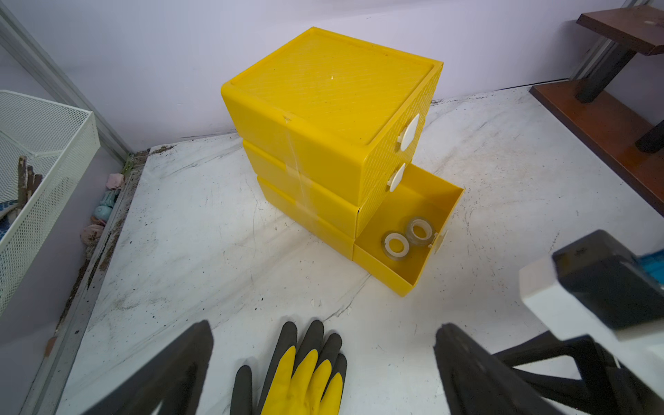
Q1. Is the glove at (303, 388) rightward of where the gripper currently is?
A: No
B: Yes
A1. A

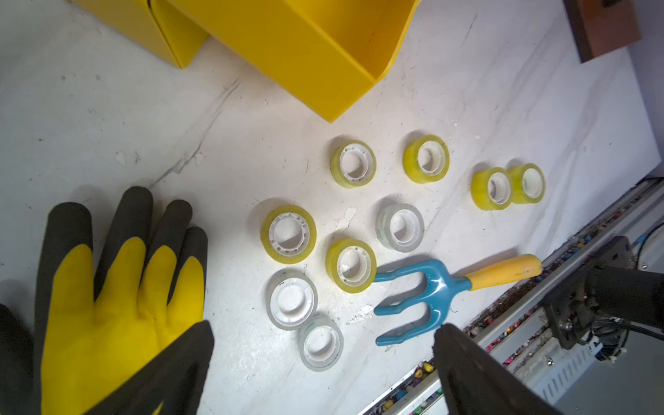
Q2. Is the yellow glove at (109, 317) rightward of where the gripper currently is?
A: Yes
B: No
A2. B

